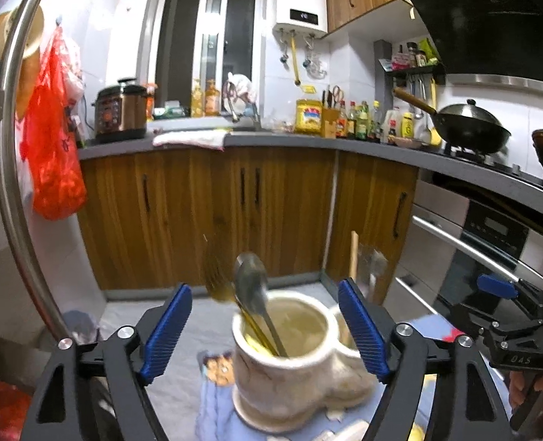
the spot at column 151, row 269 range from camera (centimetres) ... 97
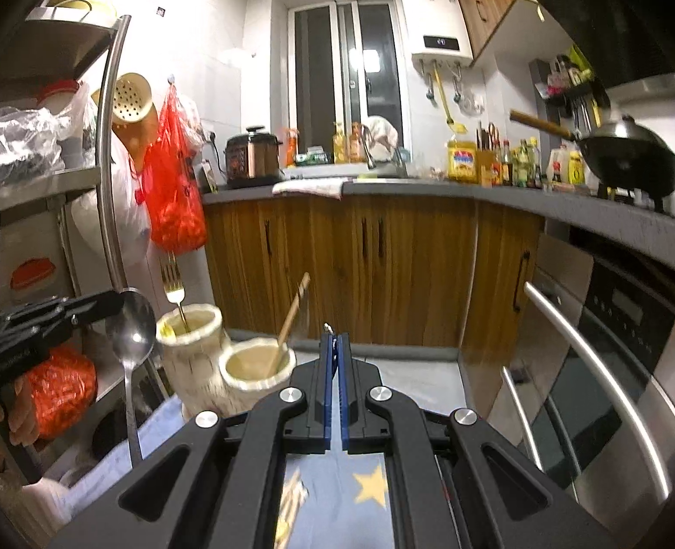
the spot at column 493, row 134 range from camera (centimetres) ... 104
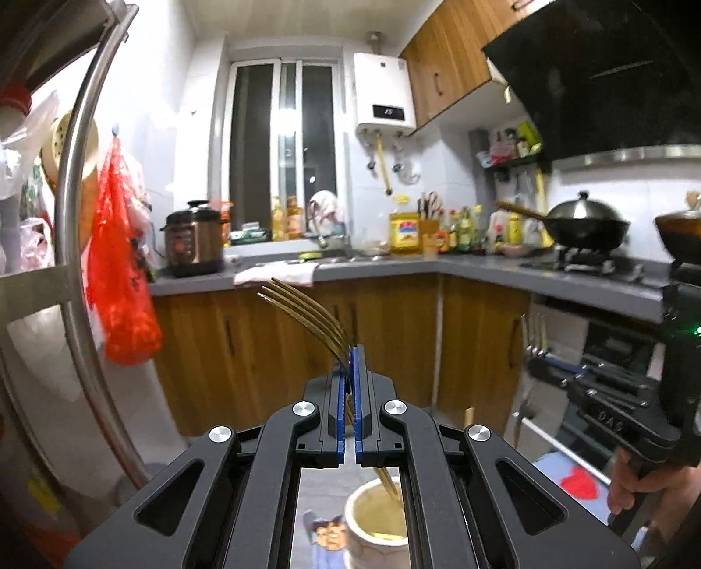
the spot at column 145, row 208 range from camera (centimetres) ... 62
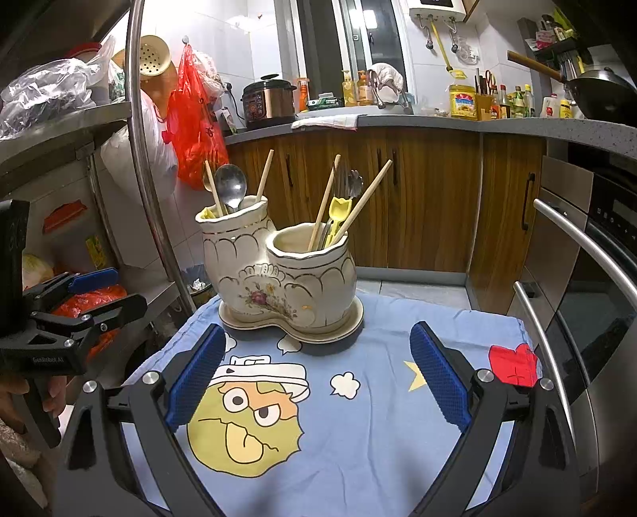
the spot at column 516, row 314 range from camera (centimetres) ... 47
